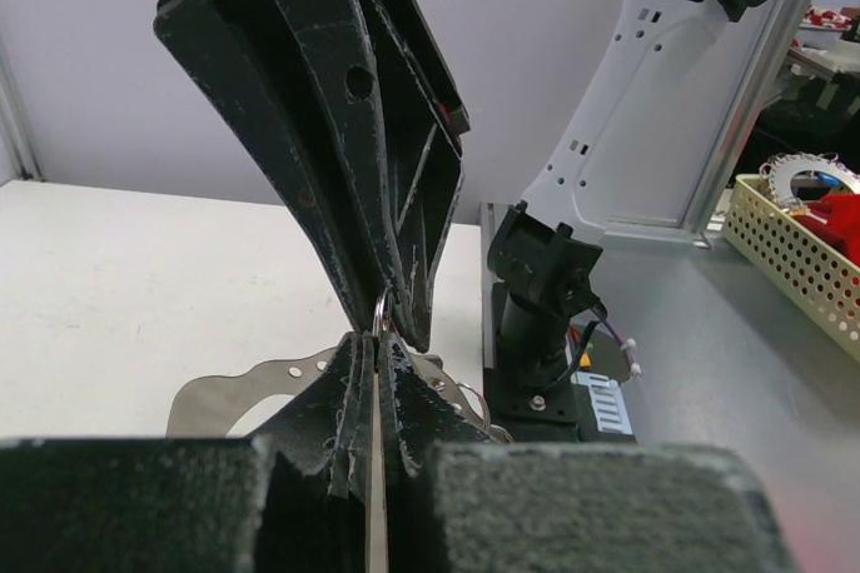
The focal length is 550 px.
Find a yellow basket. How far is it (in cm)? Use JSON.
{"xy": [853, 307], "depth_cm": 55.5}
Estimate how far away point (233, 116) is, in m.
0.164
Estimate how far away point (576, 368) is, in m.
0.493
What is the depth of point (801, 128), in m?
2.039
